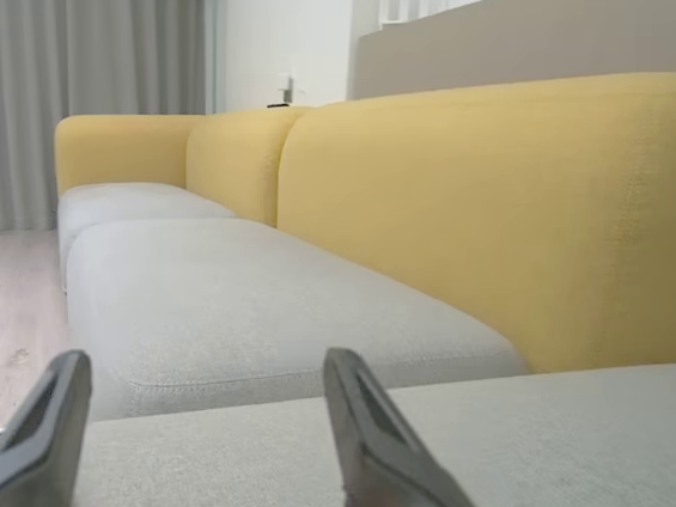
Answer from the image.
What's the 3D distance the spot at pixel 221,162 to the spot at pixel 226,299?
1.49 metres or so.
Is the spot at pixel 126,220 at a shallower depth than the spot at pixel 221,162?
yes
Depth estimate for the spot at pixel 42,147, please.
Looks like 3.32 metres.
